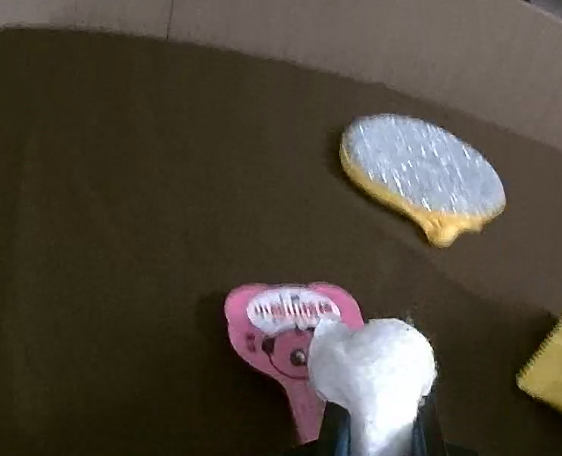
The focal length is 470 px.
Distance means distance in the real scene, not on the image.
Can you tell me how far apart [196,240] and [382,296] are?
89 millimetres

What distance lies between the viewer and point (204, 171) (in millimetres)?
250

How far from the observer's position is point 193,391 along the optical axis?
15.7cm

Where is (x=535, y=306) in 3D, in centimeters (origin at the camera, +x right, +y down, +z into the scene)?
(13.4, 4.0, 21.8)

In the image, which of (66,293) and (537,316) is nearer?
(66,293)

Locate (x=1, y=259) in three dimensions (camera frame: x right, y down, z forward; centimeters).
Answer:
(-12.8, 0.9, 18.4)

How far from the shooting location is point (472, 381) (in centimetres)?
17.7

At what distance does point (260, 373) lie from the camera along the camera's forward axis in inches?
6.24

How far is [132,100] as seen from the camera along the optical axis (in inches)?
11.64

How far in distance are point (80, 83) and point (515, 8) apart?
0.343m

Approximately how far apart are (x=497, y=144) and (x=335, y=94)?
5.59 inches

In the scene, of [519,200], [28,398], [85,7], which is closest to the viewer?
[28,398]

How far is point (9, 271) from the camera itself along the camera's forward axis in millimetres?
180

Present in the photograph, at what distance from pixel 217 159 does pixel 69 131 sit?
0.097m

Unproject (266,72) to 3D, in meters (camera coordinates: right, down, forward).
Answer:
(-0.015, -0.124, 0.360)

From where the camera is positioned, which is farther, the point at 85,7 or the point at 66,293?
the point at 85,7

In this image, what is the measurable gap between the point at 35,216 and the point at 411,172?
206 mm

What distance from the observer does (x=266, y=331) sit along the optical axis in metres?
0.164

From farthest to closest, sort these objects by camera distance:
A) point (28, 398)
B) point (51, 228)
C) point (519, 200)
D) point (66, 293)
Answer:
1. point (519, 200)
2. point (51, 228)
3. point (66, 293)
4. point (28, 398)

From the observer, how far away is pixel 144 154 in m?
0.252

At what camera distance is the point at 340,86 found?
36.8 centimetres

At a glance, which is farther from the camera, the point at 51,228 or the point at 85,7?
the point at 85,7

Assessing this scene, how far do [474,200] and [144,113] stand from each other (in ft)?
0.695
